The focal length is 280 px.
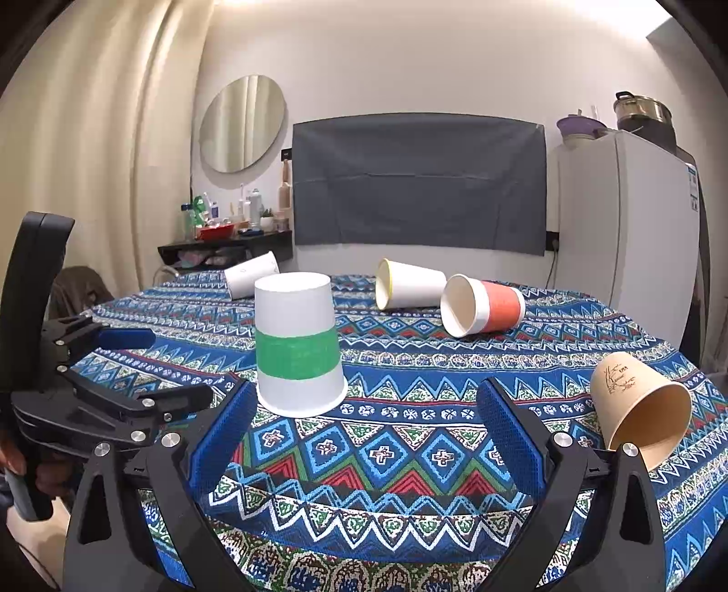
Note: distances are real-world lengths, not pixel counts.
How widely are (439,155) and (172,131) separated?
1.357m

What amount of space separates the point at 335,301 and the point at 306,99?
1170 millimetres

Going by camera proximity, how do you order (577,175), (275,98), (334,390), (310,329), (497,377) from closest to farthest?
(310,329) → (334,390) → (497,377) → (577,175) → (275,98)

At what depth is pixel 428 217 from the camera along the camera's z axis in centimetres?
110.5

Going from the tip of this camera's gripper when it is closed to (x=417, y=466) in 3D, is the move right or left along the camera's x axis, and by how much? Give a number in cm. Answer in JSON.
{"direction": "right", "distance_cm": 3.0}

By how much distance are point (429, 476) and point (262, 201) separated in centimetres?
137.7

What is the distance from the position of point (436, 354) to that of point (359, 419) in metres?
0.119

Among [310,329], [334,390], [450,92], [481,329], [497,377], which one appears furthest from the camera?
[450,92]

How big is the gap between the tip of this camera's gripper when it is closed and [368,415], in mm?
71

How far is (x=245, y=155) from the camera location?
119.2 centimetres

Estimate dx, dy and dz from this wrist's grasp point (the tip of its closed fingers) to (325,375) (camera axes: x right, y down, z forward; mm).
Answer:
(-26, 12, 56)

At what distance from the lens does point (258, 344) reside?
0.181 meters

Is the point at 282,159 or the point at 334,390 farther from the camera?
the point at 282,159

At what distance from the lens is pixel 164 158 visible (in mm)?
1021

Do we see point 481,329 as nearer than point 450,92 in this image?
Yes

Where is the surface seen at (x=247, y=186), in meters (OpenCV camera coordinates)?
(-0.576, -0.589, 1.241)

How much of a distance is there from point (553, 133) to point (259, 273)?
4.268 feet

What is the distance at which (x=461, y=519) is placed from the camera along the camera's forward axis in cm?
10.0

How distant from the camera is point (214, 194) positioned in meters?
1.284

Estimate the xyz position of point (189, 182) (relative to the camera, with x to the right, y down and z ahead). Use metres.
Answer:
(-0.969, -0.680, 1.254)

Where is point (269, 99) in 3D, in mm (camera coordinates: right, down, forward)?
(-466, -1027, 1079)

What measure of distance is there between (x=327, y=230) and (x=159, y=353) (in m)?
1.047

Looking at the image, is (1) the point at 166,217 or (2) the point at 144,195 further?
(1) the point at 166,217

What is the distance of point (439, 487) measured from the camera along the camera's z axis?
12.2cm

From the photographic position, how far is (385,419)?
181 millimetres

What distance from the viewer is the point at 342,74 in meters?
0.988

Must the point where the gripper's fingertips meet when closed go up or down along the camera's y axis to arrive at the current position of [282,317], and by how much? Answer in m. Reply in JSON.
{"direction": "up", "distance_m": 0.028}
